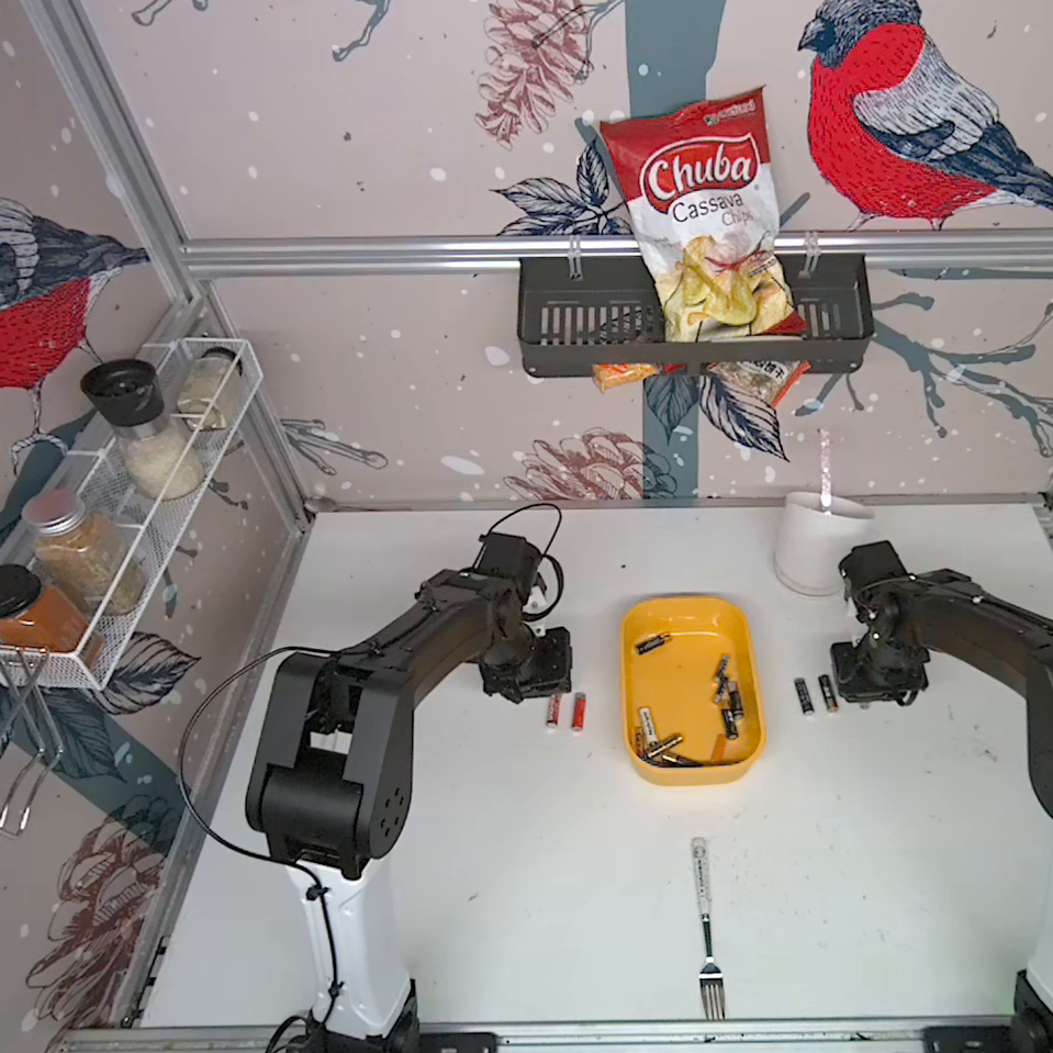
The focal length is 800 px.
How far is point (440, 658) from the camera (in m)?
0.641
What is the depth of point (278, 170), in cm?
90.3
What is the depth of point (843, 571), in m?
0.892
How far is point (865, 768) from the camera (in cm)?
95.9
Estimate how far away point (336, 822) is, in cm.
52.0
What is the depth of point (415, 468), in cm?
123.7
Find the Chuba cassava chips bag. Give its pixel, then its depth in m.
(697, 181), 0.836 m
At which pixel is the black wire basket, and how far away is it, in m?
(572, 321), 0.960 m
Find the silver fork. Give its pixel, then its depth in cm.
(712, 984), 80.2 cm
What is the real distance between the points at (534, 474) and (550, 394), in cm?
14.7
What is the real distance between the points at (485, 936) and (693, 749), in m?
0.308
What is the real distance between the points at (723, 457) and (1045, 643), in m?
0.708
